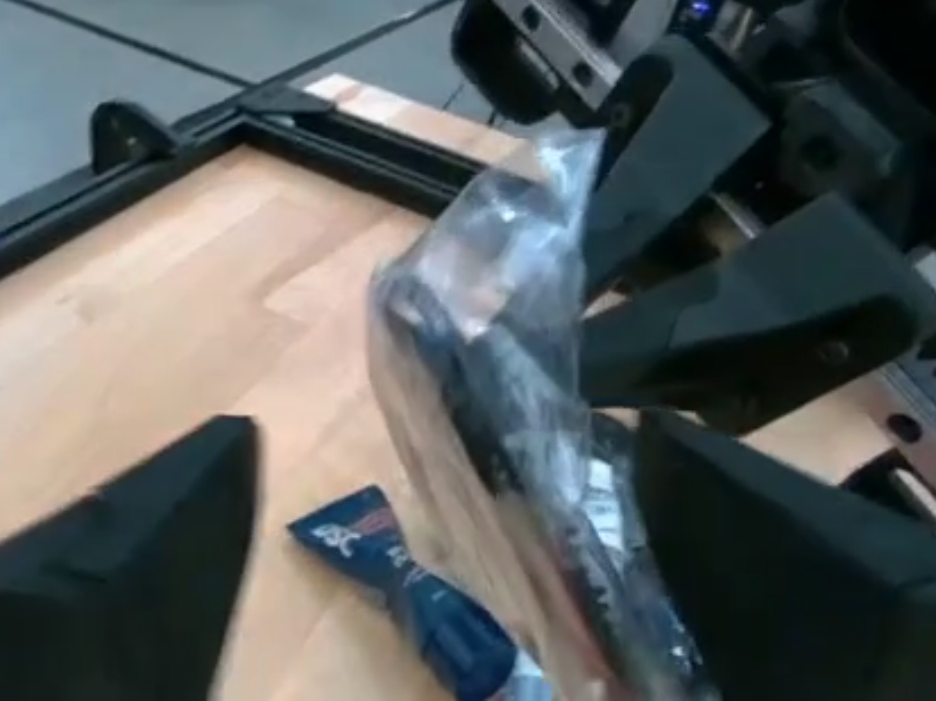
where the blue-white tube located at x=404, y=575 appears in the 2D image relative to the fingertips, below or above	below
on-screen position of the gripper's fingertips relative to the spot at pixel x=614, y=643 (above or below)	above
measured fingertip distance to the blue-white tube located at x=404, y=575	0.175 meters
